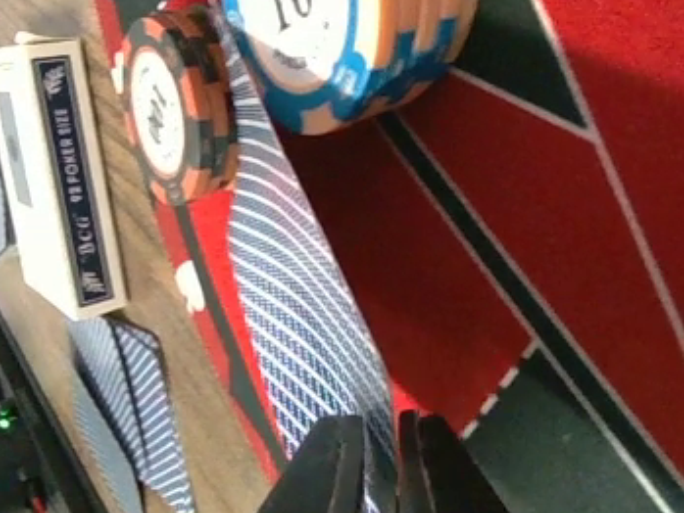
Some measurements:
Can you see whether the spot at pixel (x=404, y=186) or the spot at pixel (x=357, y=63) is farther from the camera? Answer: spot at pixel (x=404, y=186)
Give me the depth of the spot at pixel (x=588, y=216). (Unit: centimeters) A rough figure will do. Digits only. Answer: 9
How far apart are the spot at pixel (x=571, y=335) and the spot at pixel (x=404, y=186) in real space, point to point in centimeters? A rough figure will do. Digits only. Answer: 4
